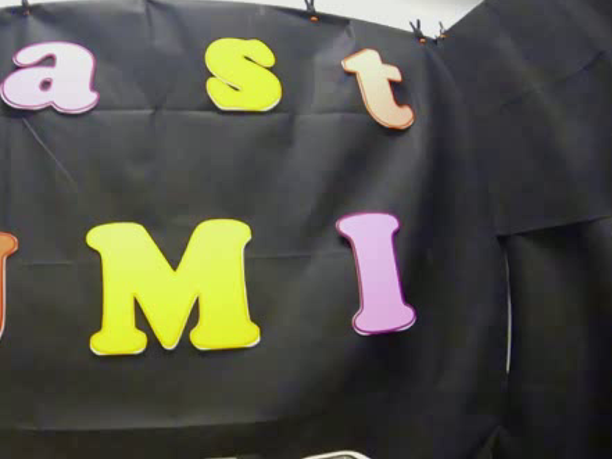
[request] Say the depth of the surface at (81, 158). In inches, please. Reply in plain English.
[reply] Looking through the camera, the surface at (81, 158) is about 31.1 inches away.
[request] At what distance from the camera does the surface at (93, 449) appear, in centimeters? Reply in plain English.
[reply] The z-distance from the camera to the surface at (93, 449) is 64.8 centimeters.
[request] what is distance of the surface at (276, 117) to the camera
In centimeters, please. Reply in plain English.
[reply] The estimated depth of the surface at (276, 117) from the camera is 99.8 centimeters.
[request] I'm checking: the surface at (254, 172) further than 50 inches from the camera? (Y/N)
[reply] N
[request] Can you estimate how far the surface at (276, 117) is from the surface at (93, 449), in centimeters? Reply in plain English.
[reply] distance from the surface at (93, 449) to the surface at (276, 117) is roughly 88.3 centimeters
